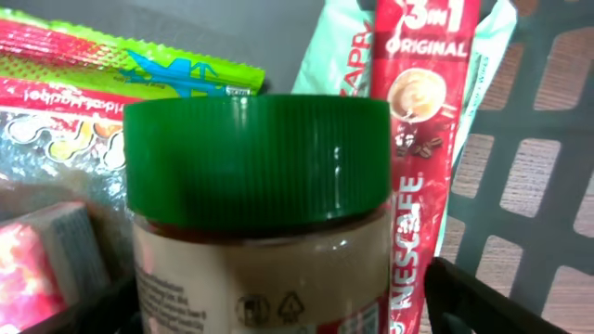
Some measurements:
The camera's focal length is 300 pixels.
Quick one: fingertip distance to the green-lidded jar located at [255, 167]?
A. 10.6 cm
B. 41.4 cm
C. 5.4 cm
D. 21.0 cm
C
